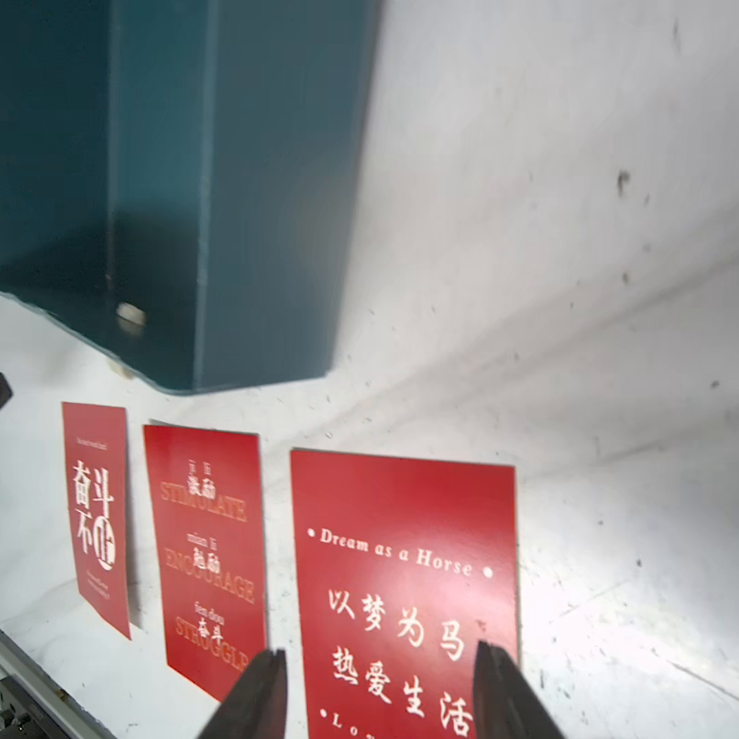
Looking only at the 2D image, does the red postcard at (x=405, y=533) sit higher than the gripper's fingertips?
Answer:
yes
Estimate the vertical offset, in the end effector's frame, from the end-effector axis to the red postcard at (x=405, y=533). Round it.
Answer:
down by 1 inch
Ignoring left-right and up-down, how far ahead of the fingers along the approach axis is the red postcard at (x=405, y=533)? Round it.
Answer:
3 inches
